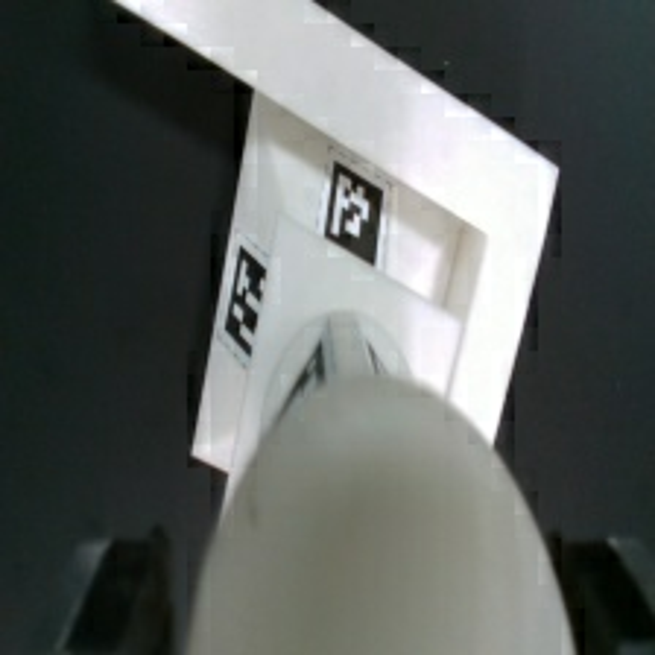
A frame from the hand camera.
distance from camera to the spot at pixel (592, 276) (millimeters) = 198
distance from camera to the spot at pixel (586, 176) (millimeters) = 192
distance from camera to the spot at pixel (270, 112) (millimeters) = 166
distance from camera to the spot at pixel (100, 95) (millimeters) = 172
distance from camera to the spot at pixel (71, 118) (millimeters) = 172
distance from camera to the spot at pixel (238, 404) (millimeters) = 174
